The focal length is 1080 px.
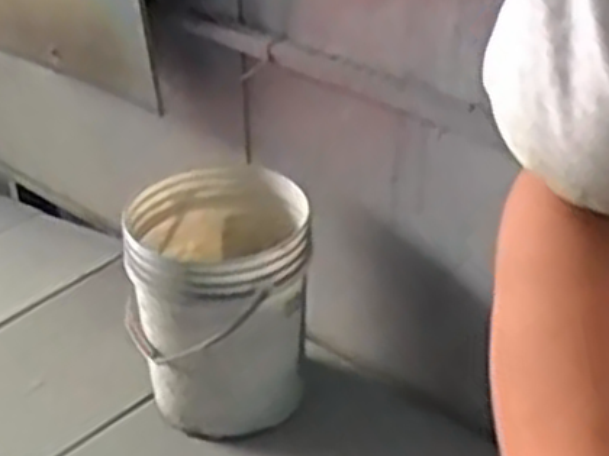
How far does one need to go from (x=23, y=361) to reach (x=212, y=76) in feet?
2.064

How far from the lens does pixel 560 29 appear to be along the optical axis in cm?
36.1

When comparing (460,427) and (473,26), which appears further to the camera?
(460,427)

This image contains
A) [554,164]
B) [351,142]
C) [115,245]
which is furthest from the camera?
[115,245]

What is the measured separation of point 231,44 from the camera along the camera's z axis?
1.832m

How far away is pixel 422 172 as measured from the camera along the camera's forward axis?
1.619m

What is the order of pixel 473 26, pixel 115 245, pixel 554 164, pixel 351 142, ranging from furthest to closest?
pixel 115 245 → pixel 351 142 → pixel 473 26 → pixel 554 164

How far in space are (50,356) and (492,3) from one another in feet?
3.383

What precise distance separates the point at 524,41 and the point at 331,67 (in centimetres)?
132.9

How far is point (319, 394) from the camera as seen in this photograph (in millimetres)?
1831

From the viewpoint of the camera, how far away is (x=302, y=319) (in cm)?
181.6

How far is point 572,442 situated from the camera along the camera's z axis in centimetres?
36.0

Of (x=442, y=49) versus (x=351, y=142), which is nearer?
(x=442, y=49)

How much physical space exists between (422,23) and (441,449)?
2.188 ft

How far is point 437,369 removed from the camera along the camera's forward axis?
1.753 meters

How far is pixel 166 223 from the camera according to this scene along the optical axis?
6.015 ft

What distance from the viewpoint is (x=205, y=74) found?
185.2 cm

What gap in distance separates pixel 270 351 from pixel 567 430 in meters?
1.449

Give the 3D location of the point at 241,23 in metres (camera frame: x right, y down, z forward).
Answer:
(-0.107, -0.341, 1.827)

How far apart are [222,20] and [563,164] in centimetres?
149.7

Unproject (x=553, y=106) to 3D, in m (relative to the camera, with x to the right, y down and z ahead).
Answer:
(0.084, -0.041, 0.377)

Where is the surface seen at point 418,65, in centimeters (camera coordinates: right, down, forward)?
(16.1, -23.0, 157.5)
